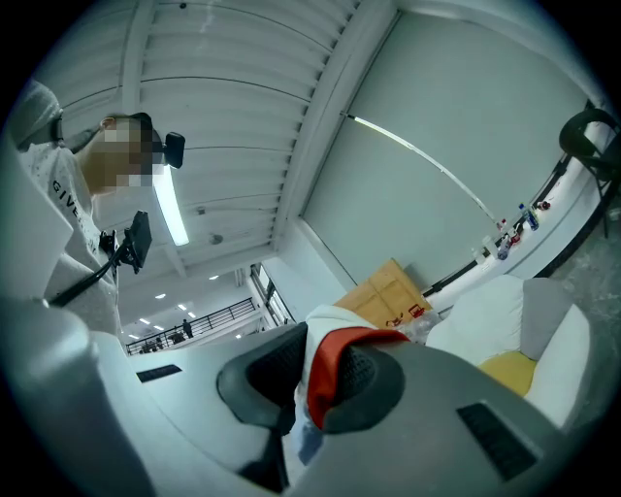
**9 ft: is pixel (341,119) farther than that from the camera? True or false?**
false

**What's the camera's distance to pixel (232,193) (feet)?**
about 6.3 ft

**What's the depth of pixel (410,328) in this frame (feet)?**
about 3.6 ft

**How much farther from the viewer is pixel (209,314) than pixel (428,192) (feet)?**
about 16.3 ft

